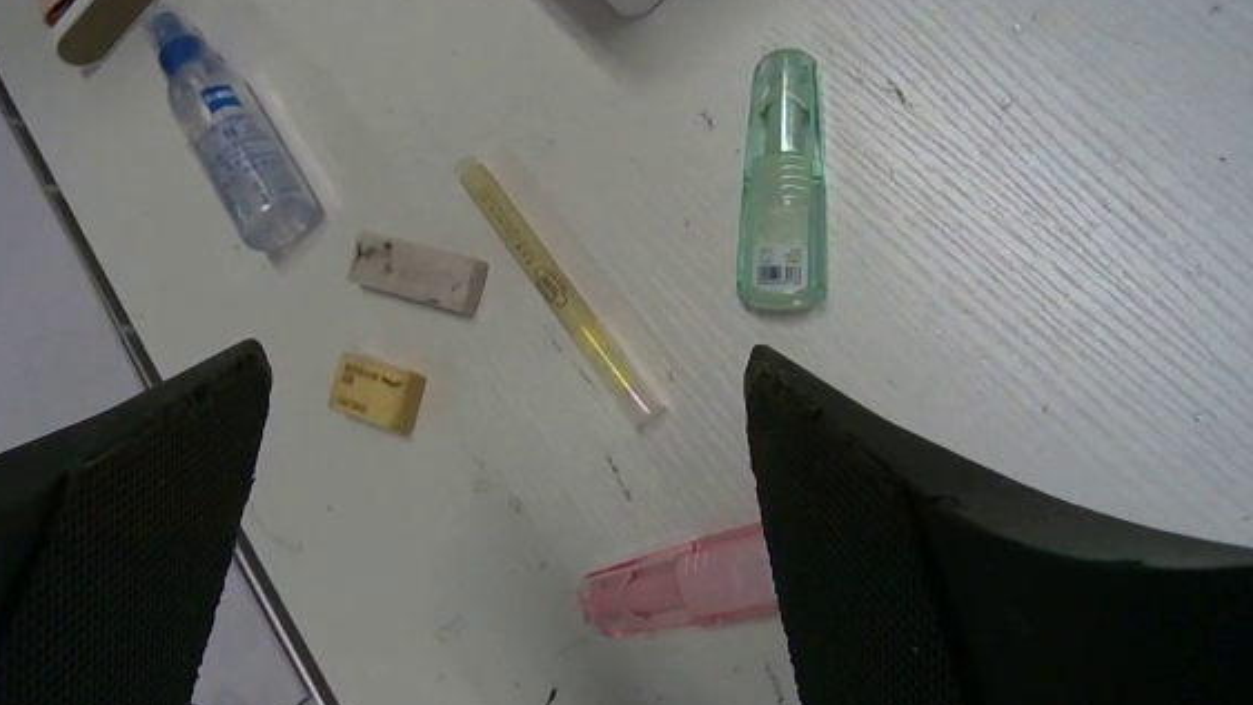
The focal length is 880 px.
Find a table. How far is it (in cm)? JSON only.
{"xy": [1078, 56], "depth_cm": 25.5}
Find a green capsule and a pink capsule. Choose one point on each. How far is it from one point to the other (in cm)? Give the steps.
Green capsule: pixel (786, 179), depth ≈ 27.1 cm
Pink capsule: pixel (686, 586), depth ≈ 26.9 cm
Difference in the image plane ≈ 13.0 cm
Depth difference = 27.1 − 26.9 = 0.2 cm
Straight-line distance = √(difference in the image plane² + depth difference²) = √(13.0² + 0.2²) = 13.0 cm
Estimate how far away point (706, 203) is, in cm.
29.6
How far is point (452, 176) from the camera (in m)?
0.340
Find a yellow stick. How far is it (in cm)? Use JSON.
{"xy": [564, 290], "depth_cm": 30.4}
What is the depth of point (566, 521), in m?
0.301
